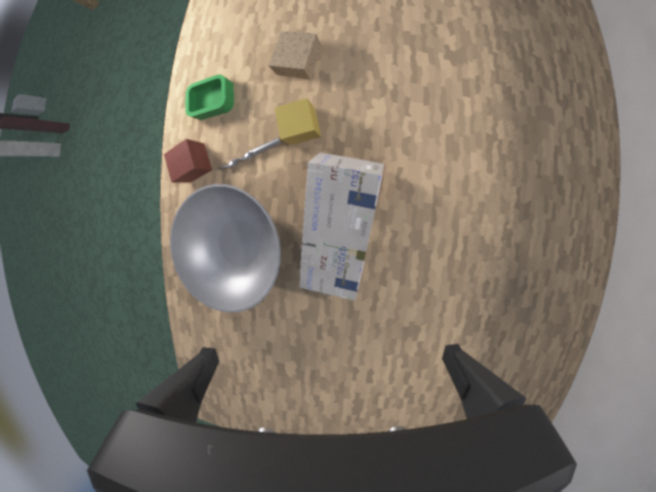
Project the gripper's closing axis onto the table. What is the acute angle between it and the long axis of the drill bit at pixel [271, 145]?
19°
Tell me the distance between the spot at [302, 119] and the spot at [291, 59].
10 cm
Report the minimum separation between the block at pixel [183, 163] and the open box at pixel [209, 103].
4 cm
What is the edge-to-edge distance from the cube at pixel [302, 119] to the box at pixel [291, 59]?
5 cm
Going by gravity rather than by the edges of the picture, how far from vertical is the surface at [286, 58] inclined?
90°
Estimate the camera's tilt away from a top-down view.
14°
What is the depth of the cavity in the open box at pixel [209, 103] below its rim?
2 cm
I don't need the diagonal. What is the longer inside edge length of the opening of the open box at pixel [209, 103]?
7 cm
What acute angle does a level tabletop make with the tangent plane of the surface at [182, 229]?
68°
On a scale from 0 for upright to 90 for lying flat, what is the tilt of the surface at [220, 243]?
86°
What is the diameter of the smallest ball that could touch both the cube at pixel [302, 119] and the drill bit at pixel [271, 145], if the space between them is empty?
1 cm
